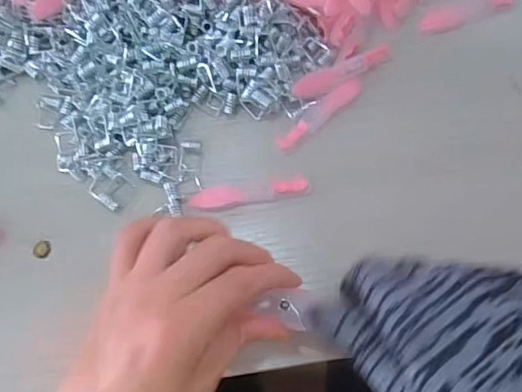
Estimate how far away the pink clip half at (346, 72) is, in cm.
32.7
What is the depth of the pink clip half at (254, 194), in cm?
31.1
